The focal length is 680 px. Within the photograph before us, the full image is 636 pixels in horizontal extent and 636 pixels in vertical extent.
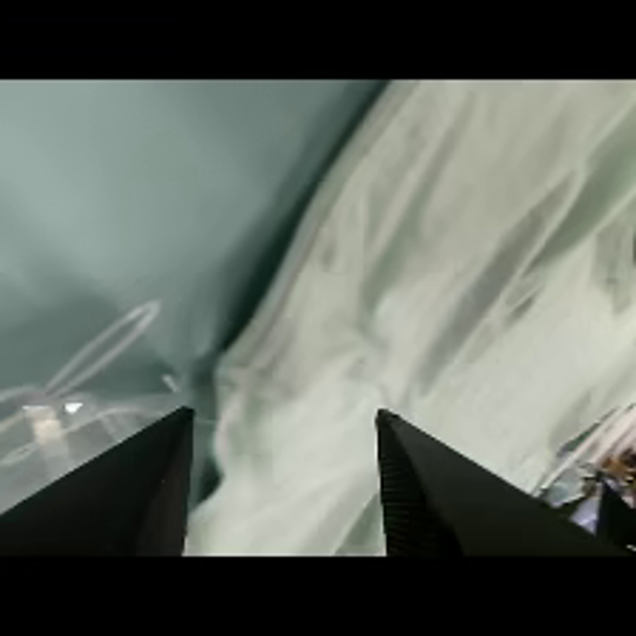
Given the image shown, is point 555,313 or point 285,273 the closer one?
point 285,273

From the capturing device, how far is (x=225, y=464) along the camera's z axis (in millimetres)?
216

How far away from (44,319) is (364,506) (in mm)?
241

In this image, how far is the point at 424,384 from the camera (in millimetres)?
284

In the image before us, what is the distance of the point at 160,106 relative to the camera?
115mm

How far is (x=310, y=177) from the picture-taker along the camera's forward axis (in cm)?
15.4

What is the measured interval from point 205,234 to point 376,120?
4.8cm

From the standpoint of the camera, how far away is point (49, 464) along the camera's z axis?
160mm

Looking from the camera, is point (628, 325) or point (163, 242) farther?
point (628, 325)

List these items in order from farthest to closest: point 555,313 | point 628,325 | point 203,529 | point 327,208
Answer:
point 628,325
point 555,313
point 203,529
point 327,208

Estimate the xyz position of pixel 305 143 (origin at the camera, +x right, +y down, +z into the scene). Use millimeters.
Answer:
(2, -39, 144)

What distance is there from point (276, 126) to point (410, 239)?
0.078 m

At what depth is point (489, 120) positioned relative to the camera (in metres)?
0.188

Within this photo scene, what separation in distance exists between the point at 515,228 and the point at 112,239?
16.3 centimetres

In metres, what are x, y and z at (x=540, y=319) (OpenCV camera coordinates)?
(0.119, -0.005, 0.331)

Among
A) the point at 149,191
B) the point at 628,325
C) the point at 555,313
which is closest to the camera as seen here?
the point at 149,191

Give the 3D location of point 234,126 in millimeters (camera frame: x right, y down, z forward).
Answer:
(-12, -38, 128)

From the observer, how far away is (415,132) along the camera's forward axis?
0.169 metres

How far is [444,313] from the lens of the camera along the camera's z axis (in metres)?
0.252

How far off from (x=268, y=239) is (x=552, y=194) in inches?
5.36

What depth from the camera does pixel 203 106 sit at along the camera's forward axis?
0.120 m

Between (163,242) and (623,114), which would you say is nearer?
(163,242)

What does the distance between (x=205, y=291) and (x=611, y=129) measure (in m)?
0.172
